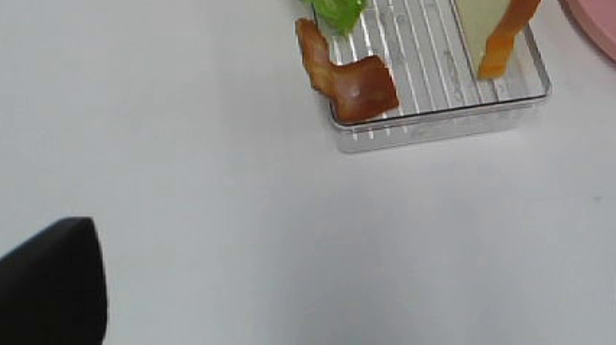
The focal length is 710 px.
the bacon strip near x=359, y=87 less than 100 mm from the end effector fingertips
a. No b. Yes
a. No
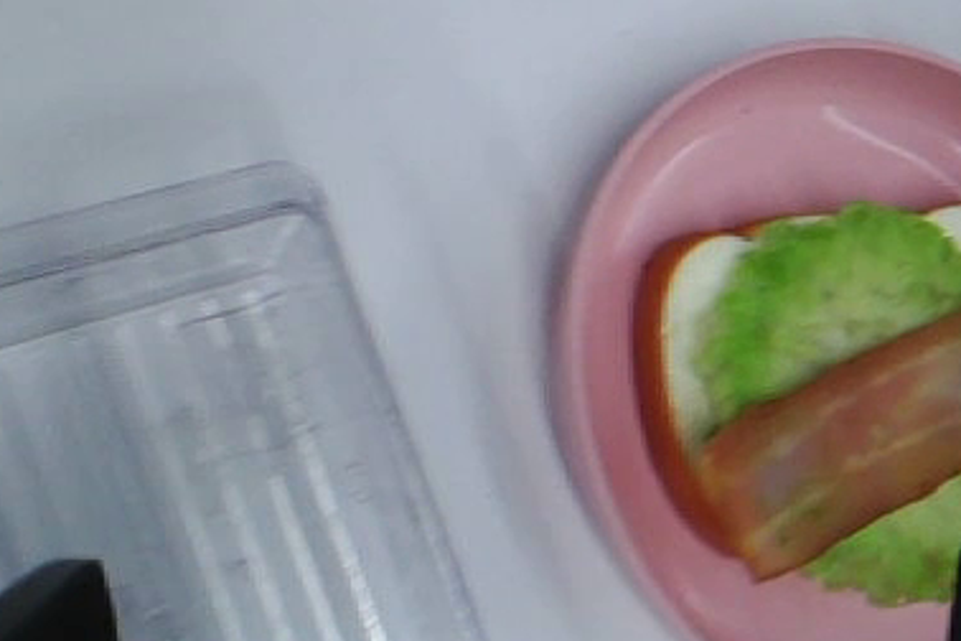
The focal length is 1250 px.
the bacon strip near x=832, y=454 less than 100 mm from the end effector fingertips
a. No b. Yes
a. No
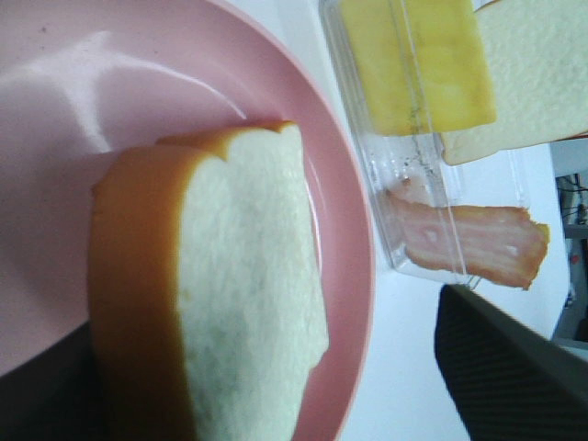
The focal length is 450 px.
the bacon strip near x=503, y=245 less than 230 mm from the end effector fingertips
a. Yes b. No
a. Yes
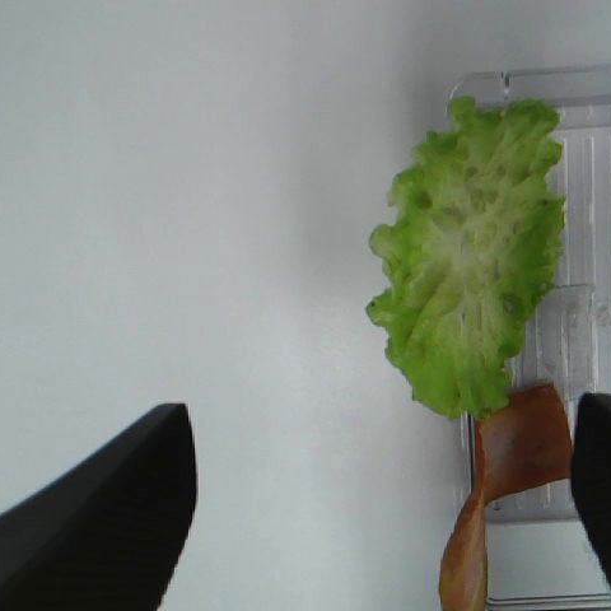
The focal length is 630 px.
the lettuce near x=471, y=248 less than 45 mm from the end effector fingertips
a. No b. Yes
a. No
